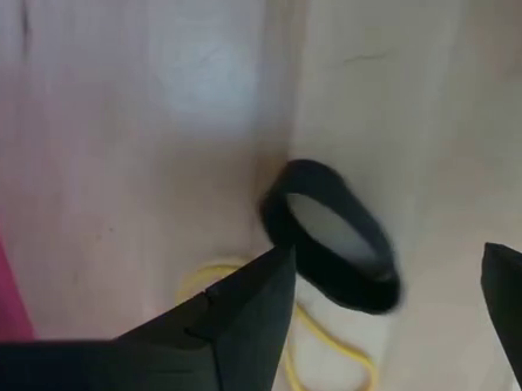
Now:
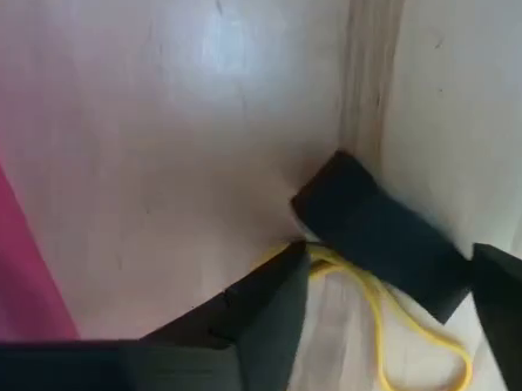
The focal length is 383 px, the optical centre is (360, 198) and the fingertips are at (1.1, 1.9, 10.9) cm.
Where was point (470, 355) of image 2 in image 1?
[375, 365]
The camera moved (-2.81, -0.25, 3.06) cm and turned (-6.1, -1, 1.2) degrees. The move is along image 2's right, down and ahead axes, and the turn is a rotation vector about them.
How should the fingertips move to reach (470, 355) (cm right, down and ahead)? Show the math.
Same point in image 1: (375, 365)
Lens distortion: small
Without the rotation = (375, 365) rotated by (6.1, 1, -1.2) degrees = (384, 318)
Disparity in x = 384 − 470 = -86 px
Pixels from centre = 384 − 360 = 24 px
Depth = (focal length × move right − pixels from centre × move ahead) / disparity = (383 × (-2.81) − 24 × 3.06) / (-86) = (-1076.23 − 73.44) / (-86) = -1149.67 / (-86) = 13.4 cm
Right of the camera = (x − centre x) × depth / focal length = (470 − 360) × 13.4 / 383 = 3.8 cm
Down from the camera = (y − centre y) × depth / focal length = (355 − 198) × 13.4 / 383 = 5.5 cm
From the fingertips = (right, down, depth) − fingertips = (3.8, 5.5, 13.4) − (1.1, 1.9, 10.9) = (2.7, 3.6, 2.5) cm
Would closing now pinch that exact spot? no
